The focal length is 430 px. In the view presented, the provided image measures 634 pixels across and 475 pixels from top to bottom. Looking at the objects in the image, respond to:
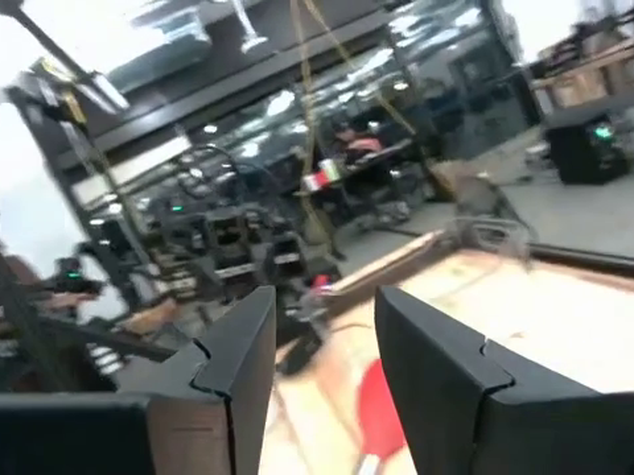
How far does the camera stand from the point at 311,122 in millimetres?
4558

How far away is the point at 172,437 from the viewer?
0.121 ft

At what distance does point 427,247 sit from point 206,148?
396.7 cm

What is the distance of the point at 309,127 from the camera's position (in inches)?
179.42

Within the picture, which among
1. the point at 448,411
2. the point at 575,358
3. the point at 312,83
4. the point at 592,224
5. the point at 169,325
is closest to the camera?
the point at 448,411

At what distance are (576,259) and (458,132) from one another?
4.48m

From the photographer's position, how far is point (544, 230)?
2916 millimetres

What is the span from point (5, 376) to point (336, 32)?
14.864 feet

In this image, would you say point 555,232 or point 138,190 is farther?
point 138,190

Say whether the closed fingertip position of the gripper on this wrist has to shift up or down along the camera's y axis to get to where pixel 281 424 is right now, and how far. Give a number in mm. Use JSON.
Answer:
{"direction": "down", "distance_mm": 208}

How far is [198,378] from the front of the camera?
62 mm

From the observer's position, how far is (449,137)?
471.0 centimetres

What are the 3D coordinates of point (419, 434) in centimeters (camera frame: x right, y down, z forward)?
(2.0, 3.9, 8.6)

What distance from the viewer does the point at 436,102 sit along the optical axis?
468.5 centimetres

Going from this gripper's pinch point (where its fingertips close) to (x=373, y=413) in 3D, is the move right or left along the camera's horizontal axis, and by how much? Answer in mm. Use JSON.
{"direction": "right", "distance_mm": 52}

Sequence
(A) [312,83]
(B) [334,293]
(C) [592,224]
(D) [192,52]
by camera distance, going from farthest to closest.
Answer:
(A) [312,83] > (D) [192,52] > (C) [592,224] > (B) [334,293]

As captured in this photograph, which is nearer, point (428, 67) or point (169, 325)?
point (169, 325)

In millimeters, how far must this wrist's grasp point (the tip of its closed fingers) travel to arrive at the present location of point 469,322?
483

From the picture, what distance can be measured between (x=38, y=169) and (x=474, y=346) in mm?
4104

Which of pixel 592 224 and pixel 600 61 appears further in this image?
pixel 600 61

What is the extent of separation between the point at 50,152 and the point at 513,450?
13.510 feet

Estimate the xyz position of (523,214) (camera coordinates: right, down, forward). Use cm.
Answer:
(156.9, -17.7, 334.8)

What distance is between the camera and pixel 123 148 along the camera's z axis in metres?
4.29

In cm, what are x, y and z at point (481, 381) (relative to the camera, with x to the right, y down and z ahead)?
(2.4, 2.1, 6.4)

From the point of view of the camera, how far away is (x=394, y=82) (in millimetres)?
4647

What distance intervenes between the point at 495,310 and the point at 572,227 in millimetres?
2618

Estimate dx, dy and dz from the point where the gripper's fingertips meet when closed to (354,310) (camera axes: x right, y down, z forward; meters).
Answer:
(0.059, 0.108, 0.640)
